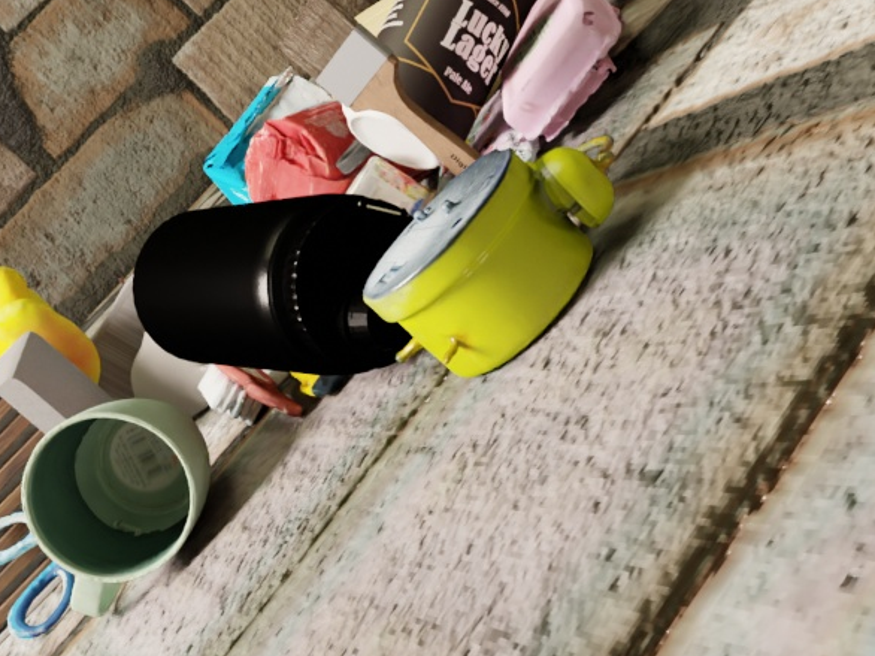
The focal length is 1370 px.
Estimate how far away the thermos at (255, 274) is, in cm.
67.8
